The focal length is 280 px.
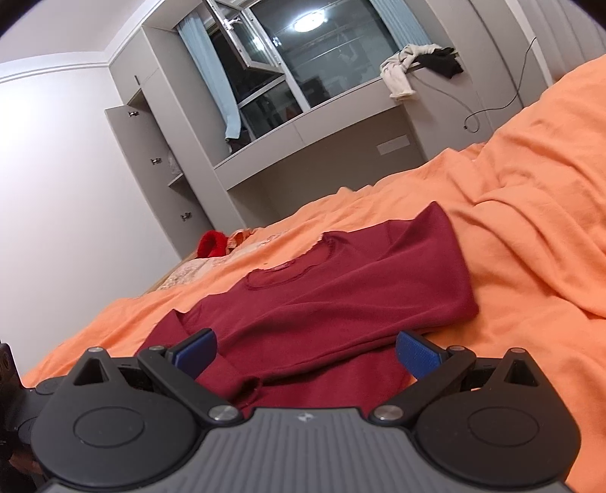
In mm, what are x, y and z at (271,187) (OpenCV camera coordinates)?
(-339, -696, 2498)

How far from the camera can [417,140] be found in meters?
1.608

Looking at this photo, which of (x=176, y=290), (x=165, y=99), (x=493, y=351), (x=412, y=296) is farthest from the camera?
(x=165, y=99)

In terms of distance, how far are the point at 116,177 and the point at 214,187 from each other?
843mm

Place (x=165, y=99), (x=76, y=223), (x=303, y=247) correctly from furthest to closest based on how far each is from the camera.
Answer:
(x=165, y=99) > (x=76, y=223) > (x=303, y=247)

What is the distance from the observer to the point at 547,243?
17.2 centimetres

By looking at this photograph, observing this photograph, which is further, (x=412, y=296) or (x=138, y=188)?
(x=138, y=188)

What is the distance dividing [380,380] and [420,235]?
17.5 centimetres

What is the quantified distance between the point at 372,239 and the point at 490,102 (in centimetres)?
159.2

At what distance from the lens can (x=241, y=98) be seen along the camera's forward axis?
7.545 ft

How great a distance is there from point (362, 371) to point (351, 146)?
7.289 ft

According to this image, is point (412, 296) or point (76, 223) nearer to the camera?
point (412, 296)

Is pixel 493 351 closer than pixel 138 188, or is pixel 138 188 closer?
pixel 493 351

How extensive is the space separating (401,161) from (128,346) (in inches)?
86.10

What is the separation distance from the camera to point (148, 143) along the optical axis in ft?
6.784

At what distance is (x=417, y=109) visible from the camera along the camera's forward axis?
139.3 cm

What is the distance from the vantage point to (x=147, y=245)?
195.1 cm

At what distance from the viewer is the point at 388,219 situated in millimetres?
434

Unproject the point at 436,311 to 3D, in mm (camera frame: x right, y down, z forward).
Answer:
(103, 39, 207)

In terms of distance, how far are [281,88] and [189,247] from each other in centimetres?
167.5

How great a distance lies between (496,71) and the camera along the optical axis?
108.6 centimetres

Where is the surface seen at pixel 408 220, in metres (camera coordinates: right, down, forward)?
(0.143, -0.061, 0.377)

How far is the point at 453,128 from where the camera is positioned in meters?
1.368
